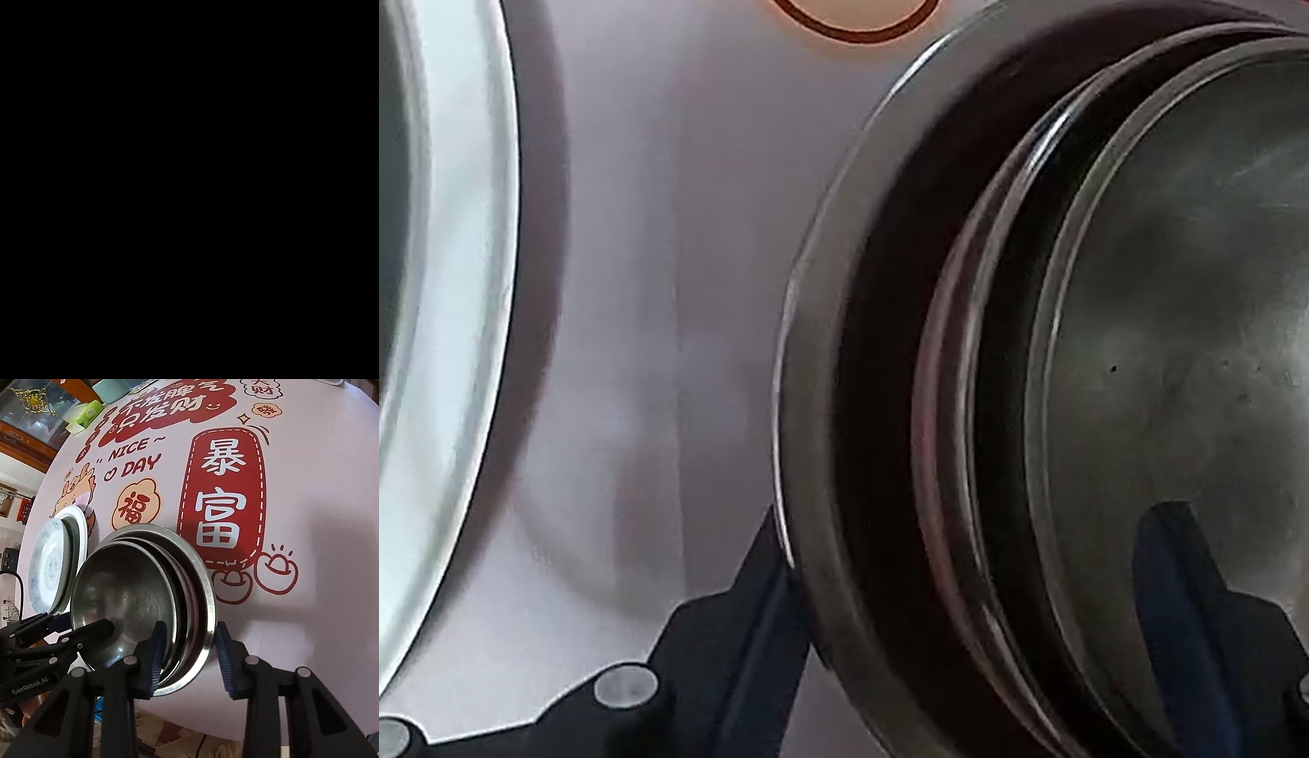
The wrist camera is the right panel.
Q1. Work out how far the wide white plate located at column 441, row 202 is from the camera's viewpoint. Give it in mm.
A1. 129

Q2. How far does the camera sit from the spot at column 860, row 386? Give it in mm.
A2. 109

Q3. Checking: how far is the printed lilac tablecloth located at column 610, row 257 from my camera right now? Give it in mm.
A3. 153

Q4. How far from the camera would you say the spot at column 602, row 529 is? Give it in mm.
A4. 150

Q5. Need to know if the spot at column 1083, row 751 is further from the camera than the spot at column 545, row 690. (yes/no)
A5. No.

Q6. Range to the spot at column 1051, row 73? Give it in mm.
A6. 117

Q7. How far into the scene is the spot at column 1285, row 395, counting from the camera? Give it in mm.
A7. 122

Q8. distance the spot at column 897, row 331 and the spot at column 1083, row 751
Give it in mm.
A8. 60

